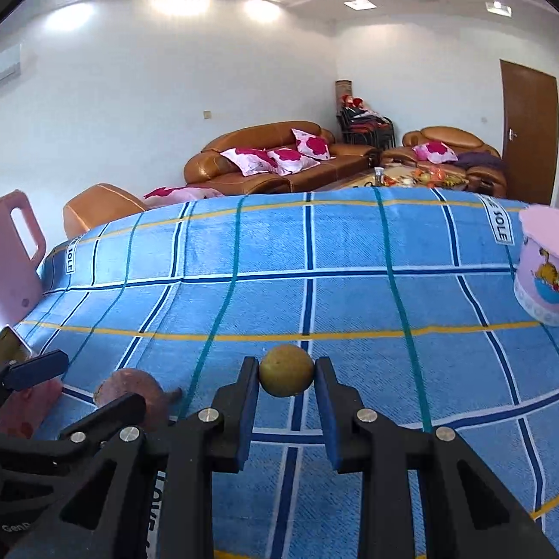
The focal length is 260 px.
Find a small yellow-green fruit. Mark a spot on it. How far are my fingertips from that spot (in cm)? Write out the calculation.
Where the fingertips would meet: pixel (286, 369), depth ≈ 12.9 cm
Small yellow-green fruit: pixel (285, 370), depth ≈ 10.8 cm
Ahead = object depth − fingertip depth = 10.8 − 12.9 = -2.1 cm
Right of the fingertips ≈ -0.1 cm
Down from the fingertips ≈ -0.5 cm
Total distance = √(ahead² + right² + down²) = √((-2.1)² + (-0.1)² + (-0.5)²) = 2.2 cm
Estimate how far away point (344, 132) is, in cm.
319.8
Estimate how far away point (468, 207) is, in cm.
23.6
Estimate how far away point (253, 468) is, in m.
0.125
